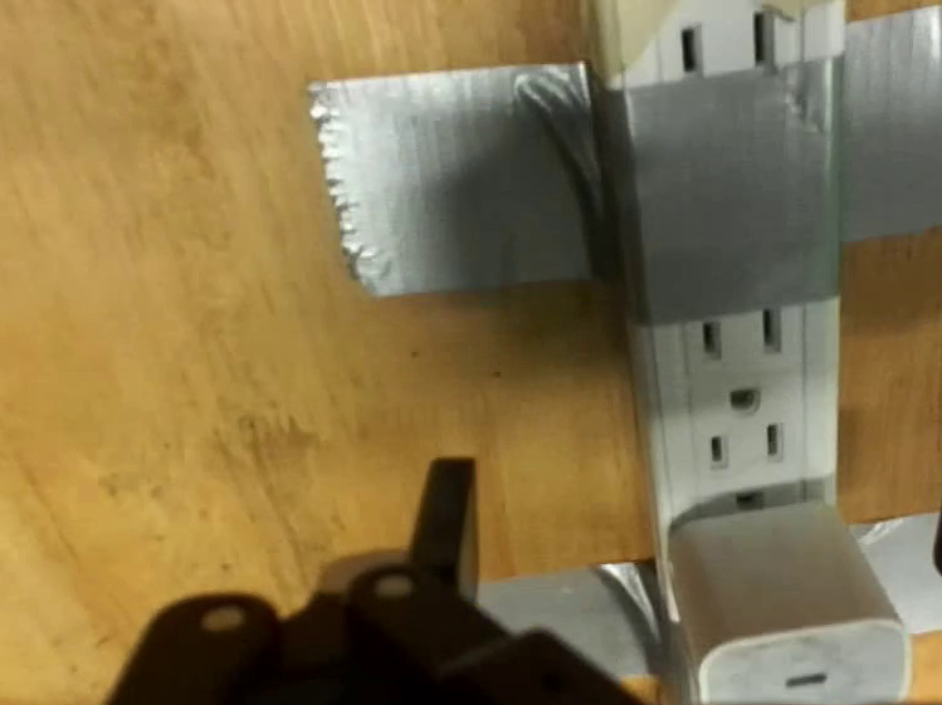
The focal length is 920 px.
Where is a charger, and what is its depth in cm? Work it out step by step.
Location: (787, 616)
Opposite edges: (675, 607), (890, 600)
Apparent size = sqrt((890 - 675)**2 + (607 - 600)**2) = 215 px
Real size ~ 4.6 cm
Depth = focal length * real size / apparent size = 920 * 4.6 / 215 = 19.7 cm
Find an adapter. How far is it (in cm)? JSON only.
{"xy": [681, 409], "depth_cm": 20.9}
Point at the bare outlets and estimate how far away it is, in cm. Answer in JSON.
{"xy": [743, 401], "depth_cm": 21.2}
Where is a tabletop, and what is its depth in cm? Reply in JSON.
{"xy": [72, 316], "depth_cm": 22.0}
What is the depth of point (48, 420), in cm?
23.5
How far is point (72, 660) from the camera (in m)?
0.280
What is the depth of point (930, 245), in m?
0.220
